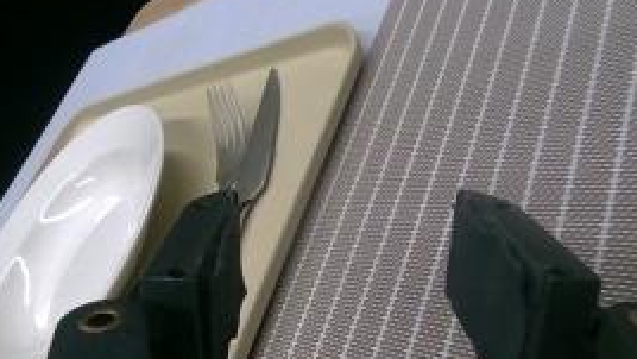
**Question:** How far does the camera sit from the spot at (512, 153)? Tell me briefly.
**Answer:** About 0.185 metres from the camera.

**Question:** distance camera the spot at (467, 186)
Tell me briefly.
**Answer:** 0.190 metres, roughly.

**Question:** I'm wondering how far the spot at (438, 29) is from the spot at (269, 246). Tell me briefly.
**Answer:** I get 0.128 metres.

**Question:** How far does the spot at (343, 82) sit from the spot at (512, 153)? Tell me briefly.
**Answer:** 0.094 metres

